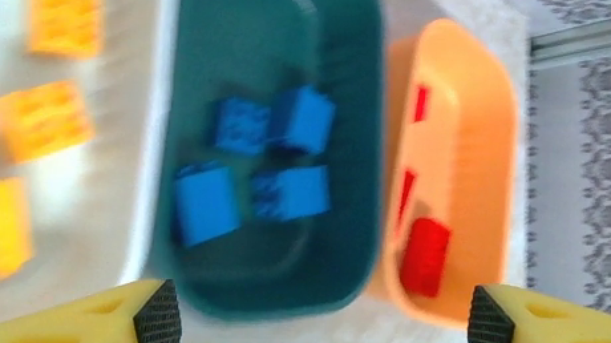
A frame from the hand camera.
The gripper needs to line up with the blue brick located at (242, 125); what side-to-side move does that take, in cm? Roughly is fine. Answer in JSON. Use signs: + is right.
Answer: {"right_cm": -5}
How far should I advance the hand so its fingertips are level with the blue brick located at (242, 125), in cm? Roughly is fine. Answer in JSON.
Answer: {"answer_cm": 24}
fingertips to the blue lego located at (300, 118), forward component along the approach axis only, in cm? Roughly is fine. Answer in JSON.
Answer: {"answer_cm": 25}
